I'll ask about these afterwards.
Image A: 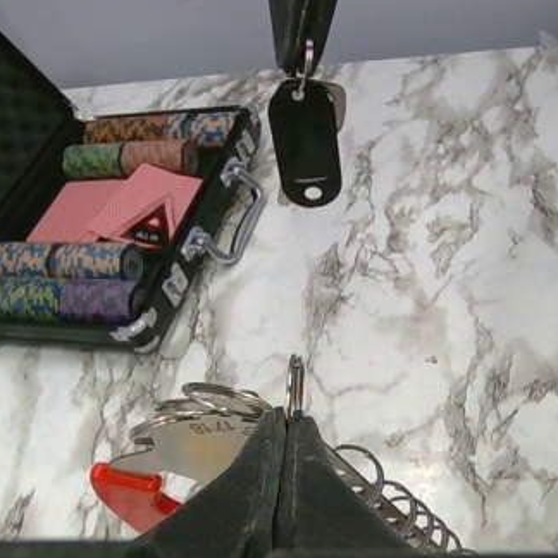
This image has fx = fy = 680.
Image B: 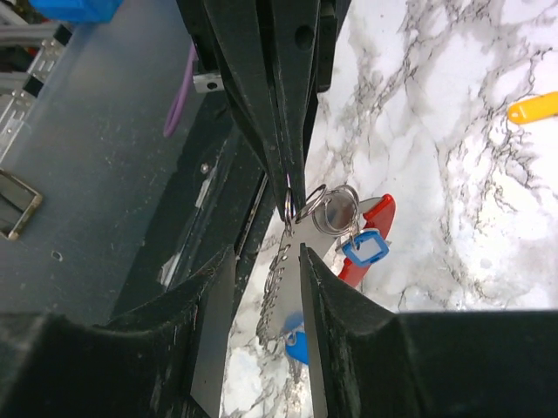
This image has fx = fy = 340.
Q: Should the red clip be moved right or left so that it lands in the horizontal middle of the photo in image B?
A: left
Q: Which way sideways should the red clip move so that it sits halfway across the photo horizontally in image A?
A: right
